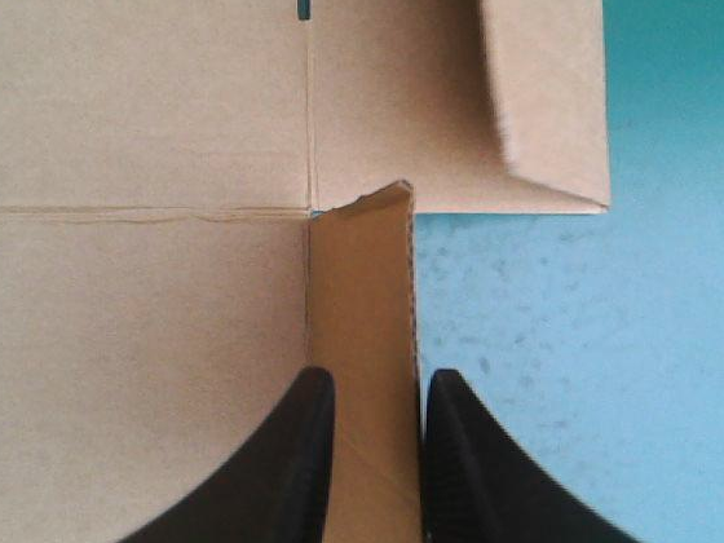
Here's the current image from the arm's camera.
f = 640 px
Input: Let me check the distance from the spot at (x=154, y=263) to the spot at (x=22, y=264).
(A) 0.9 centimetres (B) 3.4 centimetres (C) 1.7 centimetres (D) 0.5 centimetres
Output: B
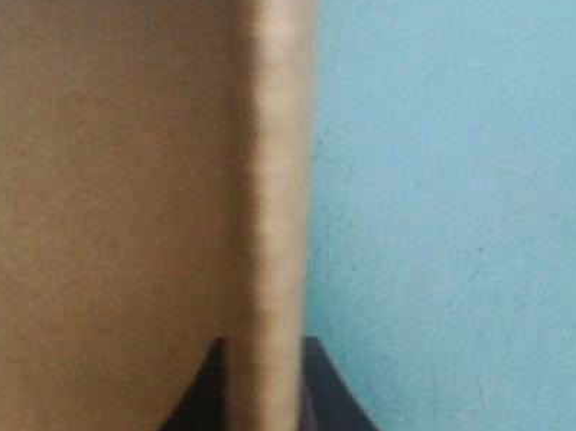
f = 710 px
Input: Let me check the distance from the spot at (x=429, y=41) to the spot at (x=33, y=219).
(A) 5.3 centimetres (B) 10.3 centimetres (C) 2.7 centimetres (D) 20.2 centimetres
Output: D
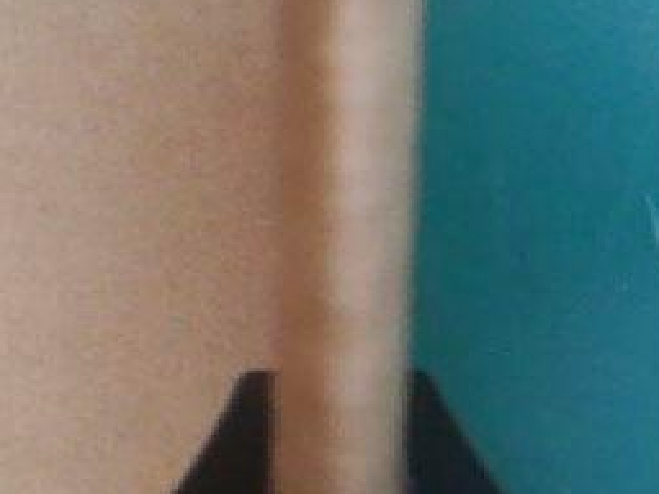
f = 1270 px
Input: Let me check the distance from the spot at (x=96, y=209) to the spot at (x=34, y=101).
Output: 1.6 centimetres
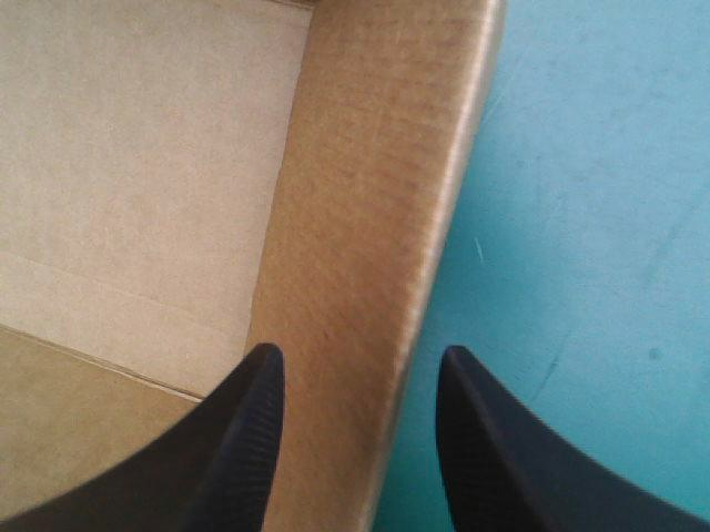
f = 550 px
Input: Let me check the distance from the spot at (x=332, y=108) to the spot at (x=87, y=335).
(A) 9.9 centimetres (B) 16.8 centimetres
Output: B
